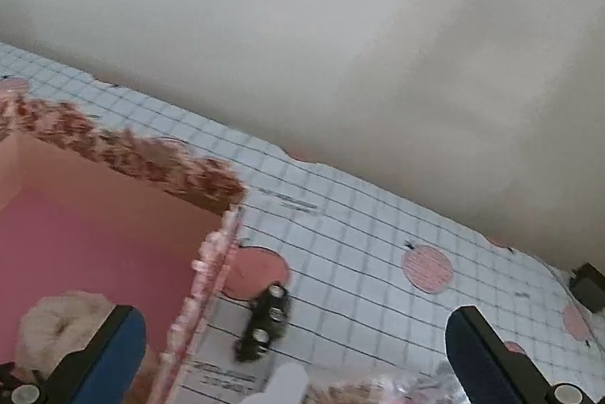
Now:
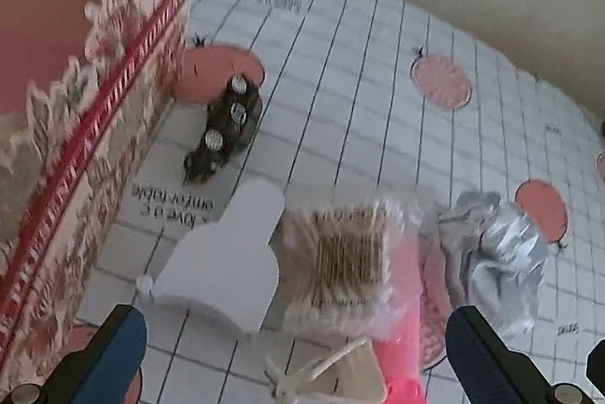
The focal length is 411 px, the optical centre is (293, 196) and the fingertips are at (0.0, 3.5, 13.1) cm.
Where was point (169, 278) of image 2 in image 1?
out of view
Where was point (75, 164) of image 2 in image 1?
[182, 361]
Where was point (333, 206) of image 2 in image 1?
[343, 383]
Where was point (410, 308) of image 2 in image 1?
out of view
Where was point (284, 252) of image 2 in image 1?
out of view
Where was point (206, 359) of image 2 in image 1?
out of view
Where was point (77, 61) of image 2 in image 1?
[191, 299]
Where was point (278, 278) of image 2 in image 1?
out of view
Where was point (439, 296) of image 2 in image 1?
out of view
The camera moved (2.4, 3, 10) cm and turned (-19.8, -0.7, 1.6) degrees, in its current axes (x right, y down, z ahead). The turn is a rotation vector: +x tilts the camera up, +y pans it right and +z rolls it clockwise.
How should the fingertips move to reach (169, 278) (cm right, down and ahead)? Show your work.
Match in image 1: out of view, so can't triangulate
Depth ≈ 19.8 cm
Right of the camera ≈ -6.3 cm
Down from the camera ≈ 4.1 cm
From the fingertips = (right, down, depth) − fingertips = (-6.3, 4.1, 19.8) − (0.0, 3.5, 13.1) = (-6.3, 0.6, 6.7) cm
Would closing now pinch that exact spot? no
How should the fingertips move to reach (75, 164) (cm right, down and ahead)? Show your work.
Match in image 1: (182, 361)
Lens distortion: too large to triangulate
Depth ≈ 14.5 cm
Right of the camera ≈ -8.6 cm
Down from the camera ≈ -1.3 cm
From the fingertips = (right, down, depth) − fingertips = (-8.6, -1.3, 14.5) − (0.0, 3.5, 13.1) = (-8.6, -4.8, 1.4) cm
Would closing now pinch that exact spot? no
